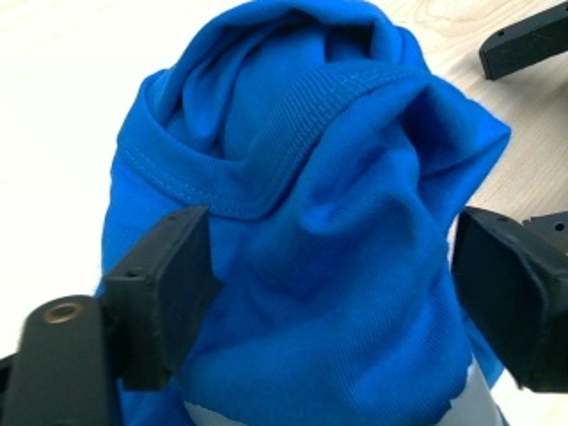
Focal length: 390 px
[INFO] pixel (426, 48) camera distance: 0.202 metres
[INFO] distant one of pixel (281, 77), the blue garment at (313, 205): pixel (281, 77)
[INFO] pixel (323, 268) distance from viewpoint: 0.073 metres
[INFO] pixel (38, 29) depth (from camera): 0.168 metres
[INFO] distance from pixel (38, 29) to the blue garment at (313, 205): 0.168 metres
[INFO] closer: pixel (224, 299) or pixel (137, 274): pixel (137, 274)
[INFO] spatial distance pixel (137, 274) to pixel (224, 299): 0.029 metres
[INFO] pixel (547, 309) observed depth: 0.062 metres
